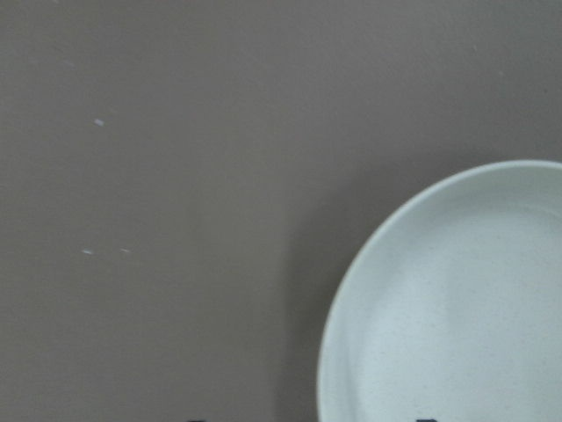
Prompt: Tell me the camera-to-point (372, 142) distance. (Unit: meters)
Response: 0.219

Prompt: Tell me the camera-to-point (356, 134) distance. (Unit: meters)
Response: 0.218

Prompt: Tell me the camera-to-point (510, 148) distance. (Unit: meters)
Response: 0.224

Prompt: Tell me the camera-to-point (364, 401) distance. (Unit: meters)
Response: 0.194

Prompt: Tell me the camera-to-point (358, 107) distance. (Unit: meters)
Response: 0.220

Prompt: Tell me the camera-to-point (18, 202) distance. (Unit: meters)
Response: 0.203

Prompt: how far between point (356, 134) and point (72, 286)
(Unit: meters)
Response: 0.164

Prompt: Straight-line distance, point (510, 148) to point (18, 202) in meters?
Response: 0.259

